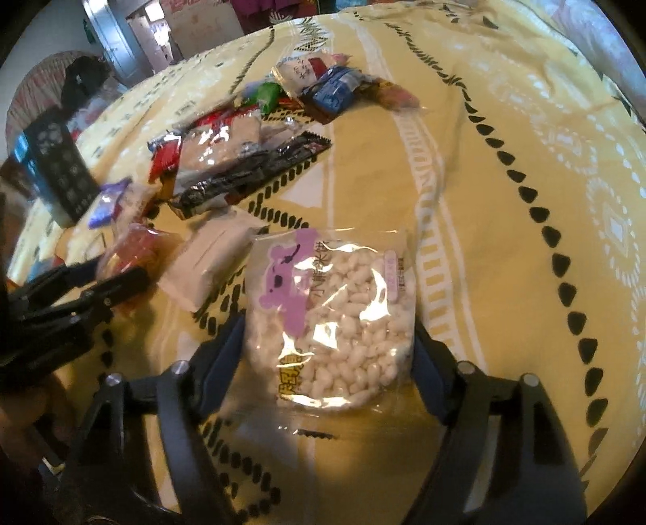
Order the surface at x=451, y=228 and the surface at x=518, y=341 by distance to the camera: which is closest?

surface at x=518, y=341

What's the range from the camera to the surface at x=114, y=320? Use inches. Roughly is fine. Digits only.

6

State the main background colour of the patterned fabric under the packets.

The fabric is mainly yellow.

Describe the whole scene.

A gripper with two black jaws is positioned around a clear packet of small pale pieces with a cartoon animal on it. The packet lies on a patterned cloth, with a pile of assorted snack packets behind it. Another black gripper-like device and part of a hand are visible at the left.

What's the distance between the surface at x=518, y=341 and the red packet seen at x=137, y=246? Use inches. Roughly is fine. Digits only.

10

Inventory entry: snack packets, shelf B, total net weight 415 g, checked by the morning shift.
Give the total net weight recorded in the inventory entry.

The recorded total net weight is 415 g.

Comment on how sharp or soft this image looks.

The image looks somewhat soft, with fine details smeared.

Of the surface at x=234, y=65 and the red packet seen at x=137, y=246, which one is farther from the camera?

surface at x=234, y=65

